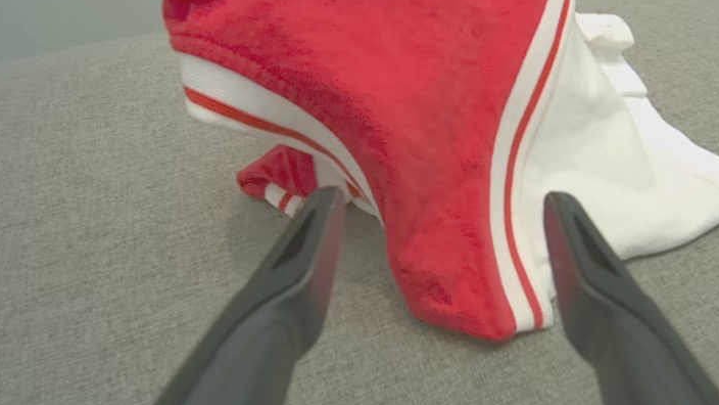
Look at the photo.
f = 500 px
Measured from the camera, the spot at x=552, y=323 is 0.164 meters away.
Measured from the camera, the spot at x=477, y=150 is 0.159 meters away.
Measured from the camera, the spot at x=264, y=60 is 0.136 meters away.
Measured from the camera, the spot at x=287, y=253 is 0.091 meters away.
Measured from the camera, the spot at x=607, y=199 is 0.184 meters away.
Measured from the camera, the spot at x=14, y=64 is 0.339 meters away.
